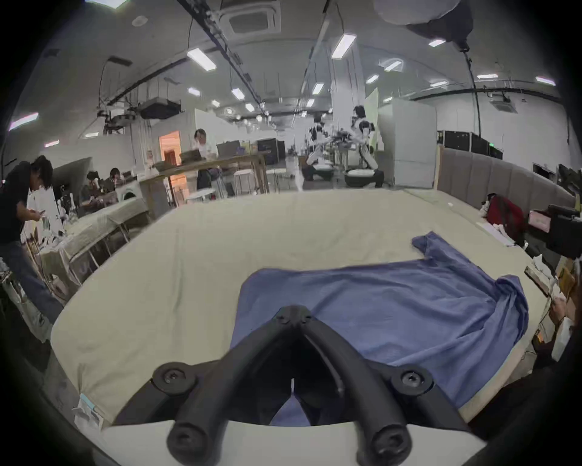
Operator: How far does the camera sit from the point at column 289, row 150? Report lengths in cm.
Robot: Looks like 733.7 cm.
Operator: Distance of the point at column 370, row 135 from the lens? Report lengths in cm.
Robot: Looks like 253.3 cm.
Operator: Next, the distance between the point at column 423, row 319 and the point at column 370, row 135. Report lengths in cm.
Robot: Around 320.8 cm, point to point.
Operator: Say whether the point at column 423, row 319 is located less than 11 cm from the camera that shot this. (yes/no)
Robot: No.
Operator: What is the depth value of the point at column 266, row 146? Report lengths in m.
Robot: 7.220 m from the camera.
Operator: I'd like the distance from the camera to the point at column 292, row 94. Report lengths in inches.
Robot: 250.0 in.
